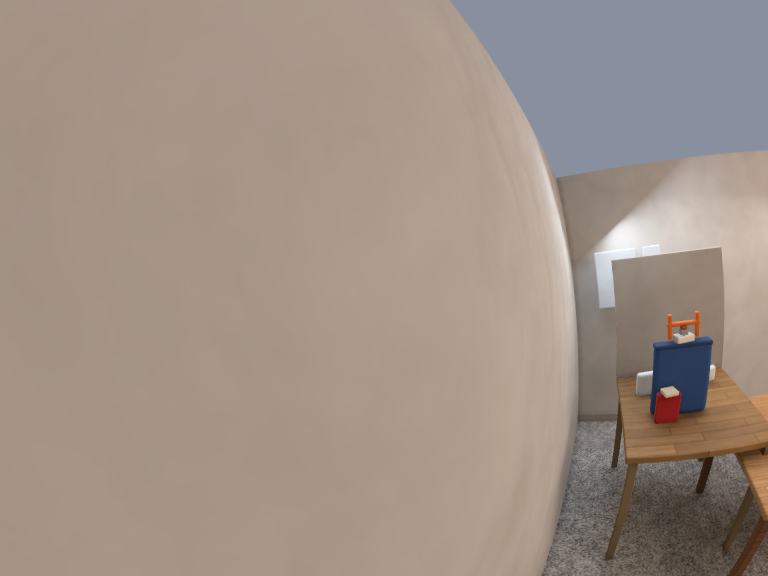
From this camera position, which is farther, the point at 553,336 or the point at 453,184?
the point at 553,336

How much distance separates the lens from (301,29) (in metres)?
0.193

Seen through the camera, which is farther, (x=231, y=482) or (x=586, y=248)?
(x=586, y=248)

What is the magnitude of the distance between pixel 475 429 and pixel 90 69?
472mm

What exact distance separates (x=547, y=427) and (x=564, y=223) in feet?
7.909

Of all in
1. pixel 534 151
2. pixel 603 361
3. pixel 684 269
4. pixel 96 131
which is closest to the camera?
pixel 96 131

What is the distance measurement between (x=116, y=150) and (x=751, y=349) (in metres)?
4.130

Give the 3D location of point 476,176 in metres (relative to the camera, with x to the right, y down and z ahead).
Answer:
(0.144, -0.174, 0.480)

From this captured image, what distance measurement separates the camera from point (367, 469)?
208mm

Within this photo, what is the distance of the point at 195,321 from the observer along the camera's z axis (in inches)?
5.03

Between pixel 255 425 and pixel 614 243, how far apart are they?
3.345 meters

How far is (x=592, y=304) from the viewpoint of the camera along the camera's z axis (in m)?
2.767

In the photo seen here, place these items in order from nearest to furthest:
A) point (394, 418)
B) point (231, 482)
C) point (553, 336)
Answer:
1. point (231, 482)
2. point (394, 418)
3. point (553, 336)

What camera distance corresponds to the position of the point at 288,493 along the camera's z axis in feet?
0.500

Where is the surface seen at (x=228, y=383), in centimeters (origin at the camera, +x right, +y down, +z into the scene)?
(-7.2, 4.4, 13.7)

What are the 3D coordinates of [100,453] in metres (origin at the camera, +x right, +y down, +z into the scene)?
(-0.109, 0.064, 0.082)

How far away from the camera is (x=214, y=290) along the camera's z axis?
0.137 m

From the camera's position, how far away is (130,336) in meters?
0.102

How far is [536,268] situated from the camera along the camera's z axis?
86.2 centimetres

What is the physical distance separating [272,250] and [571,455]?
3050mm

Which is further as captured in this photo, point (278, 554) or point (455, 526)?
point (455, 526)

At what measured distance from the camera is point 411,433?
10.14 inches

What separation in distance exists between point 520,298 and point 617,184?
2846 millimetres
